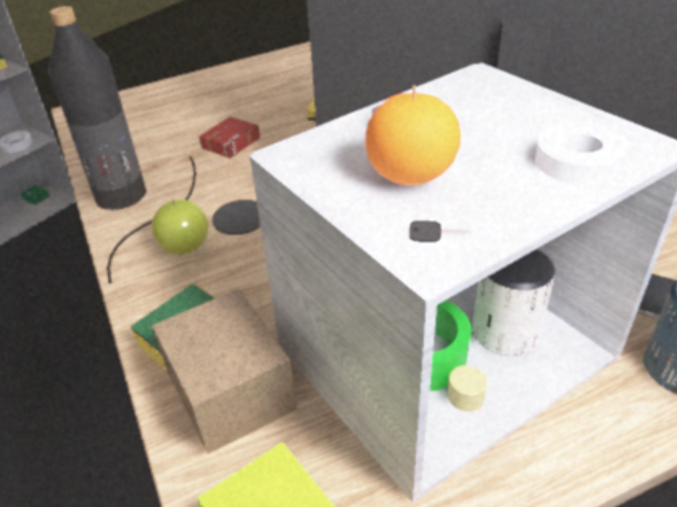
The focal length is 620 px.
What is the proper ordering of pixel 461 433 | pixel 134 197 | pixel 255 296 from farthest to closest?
pixel 134 197 → pixel 255 296 → pixel 461 433

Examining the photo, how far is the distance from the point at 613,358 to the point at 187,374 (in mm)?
464

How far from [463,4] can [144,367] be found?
58.9cm

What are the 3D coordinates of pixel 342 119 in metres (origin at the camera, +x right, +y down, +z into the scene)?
(0.003, -0.134, 0.626)

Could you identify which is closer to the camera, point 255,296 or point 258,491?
point 258,491

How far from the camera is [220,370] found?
2.030 ft

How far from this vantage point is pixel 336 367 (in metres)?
0.621

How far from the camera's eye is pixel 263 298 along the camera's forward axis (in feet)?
2.690

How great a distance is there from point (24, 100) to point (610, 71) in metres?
1.982

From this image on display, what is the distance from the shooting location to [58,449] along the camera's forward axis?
4.835ft

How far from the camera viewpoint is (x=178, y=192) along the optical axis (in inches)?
40.31

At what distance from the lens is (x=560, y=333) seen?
29.28 inches

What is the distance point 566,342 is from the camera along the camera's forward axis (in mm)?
734

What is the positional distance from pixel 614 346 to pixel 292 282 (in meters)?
0.365

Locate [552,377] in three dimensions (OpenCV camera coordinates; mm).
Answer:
(230, 135, 696)

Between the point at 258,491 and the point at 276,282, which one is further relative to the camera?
the point at 276,282

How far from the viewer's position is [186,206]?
2.829 feet
